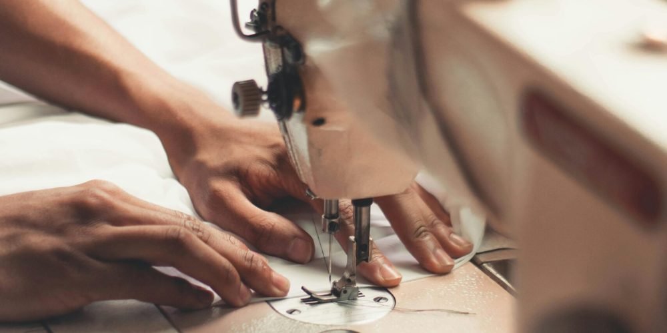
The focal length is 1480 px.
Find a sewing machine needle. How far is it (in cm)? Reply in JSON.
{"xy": [330, 258], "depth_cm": 70.9}
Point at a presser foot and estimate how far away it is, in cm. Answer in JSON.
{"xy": [331, 296], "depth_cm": 70.5}
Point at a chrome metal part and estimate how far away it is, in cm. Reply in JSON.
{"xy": [338, 308], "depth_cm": 69.5}
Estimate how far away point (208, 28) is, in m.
0.931
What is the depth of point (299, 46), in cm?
60.2
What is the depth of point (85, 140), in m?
0.787
